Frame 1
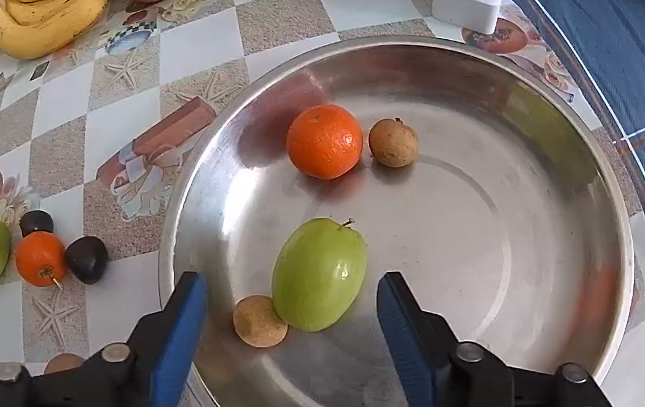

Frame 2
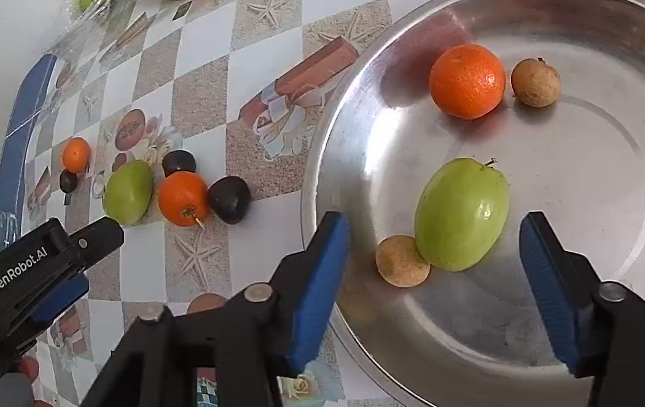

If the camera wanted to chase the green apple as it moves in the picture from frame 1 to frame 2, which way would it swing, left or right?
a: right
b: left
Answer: a
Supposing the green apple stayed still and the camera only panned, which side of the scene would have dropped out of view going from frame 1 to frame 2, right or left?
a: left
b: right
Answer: b
